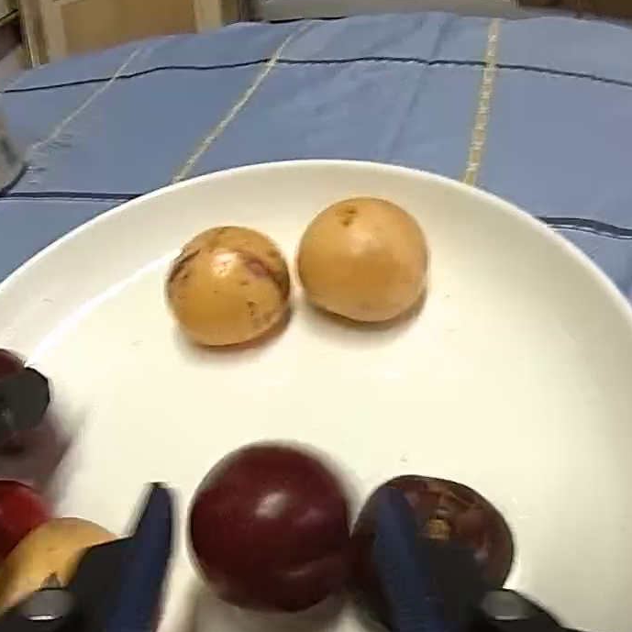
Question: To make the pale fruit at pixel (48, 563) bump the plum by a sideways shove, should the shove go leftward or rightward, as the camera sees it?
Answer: rightward

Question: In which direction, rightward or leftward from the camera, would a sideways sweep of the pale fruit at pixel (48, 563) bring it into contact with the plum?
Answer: rightward

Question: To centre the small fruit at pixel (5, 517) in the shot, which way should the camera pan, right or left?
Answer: left

